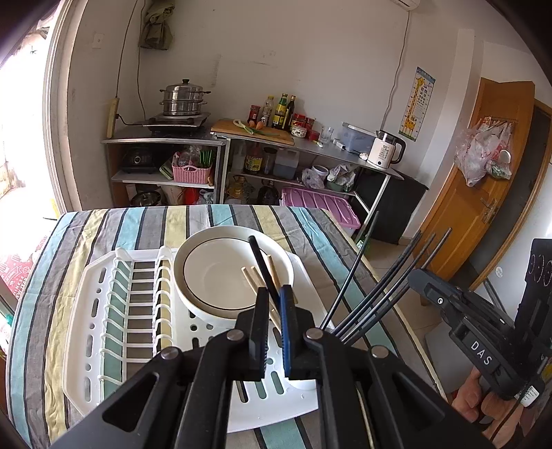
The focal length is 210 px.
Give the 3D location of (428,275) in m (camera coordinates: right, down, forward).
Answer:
(0.129, 0.031, 0.139)

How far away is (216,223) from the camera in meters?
0.437

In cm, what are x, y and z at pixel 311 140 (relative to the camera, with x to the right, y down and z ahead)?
(26.2, -65.3, 130.6)

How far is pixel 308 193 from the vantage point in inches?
60.39

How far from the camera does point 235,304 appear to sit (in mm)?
230

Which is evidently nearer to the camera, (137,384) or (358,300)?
(137,384)

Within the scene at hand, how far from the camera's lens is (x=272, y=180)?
4.744 ft

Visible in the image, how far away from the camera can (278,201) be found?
1557 millimetres

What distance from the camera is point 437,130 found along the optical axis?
133.1 cm

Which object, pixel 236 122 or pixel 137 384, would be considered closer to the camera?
pixel 137 384

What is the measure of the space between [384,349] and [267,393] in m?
0.211

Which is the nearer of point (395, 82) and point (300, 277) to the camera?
point (300, 277)

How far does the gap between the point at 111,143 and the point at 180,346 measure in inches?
49.15

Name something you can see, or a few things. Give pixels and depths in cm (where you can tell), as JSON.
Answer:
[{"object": "white bowl", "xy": [221, 273], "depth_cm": 28.1}, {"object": "striped tablecloth", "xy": [104, 235], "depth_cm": 33.4}, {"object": "door", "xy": [462, 214]}, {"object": "black chopstick", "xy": [262, 266]}, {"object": "kettle", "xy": [385, 152], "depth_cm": 107.7}, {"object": "white dish rack", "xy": [114, 332], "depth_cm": 20.5}]

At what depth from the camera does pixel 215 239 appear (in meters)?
0.296

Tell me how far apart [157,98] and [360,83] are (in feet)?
4.798

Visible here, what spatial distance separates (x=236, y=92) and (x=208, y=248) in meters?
1.346

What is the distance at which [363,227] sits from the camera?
1.449 metres
